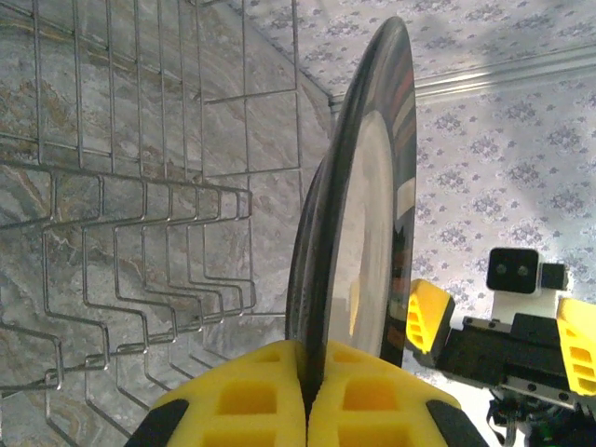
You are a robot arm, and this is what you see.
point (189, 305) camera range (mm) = 372
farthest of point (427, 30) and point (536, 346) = point (427, 30)
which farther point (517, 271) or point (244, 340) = point (244, 340)
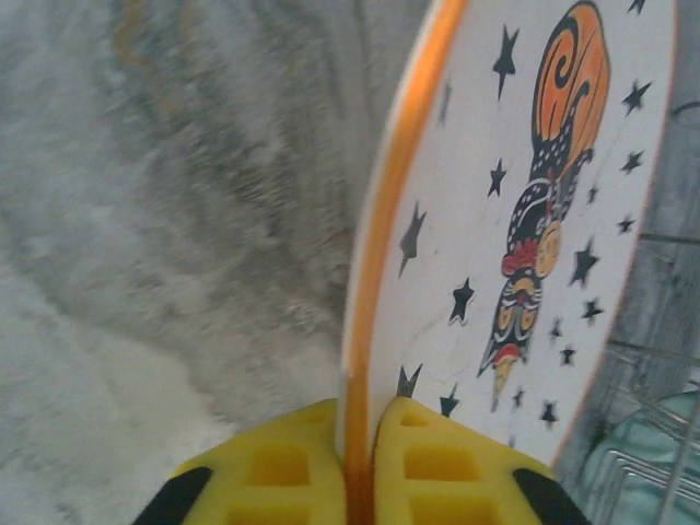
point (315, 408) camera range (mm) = 85
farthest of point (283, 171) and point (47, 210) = point (283, 171)
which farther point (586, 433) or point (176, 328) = point (586, 433)
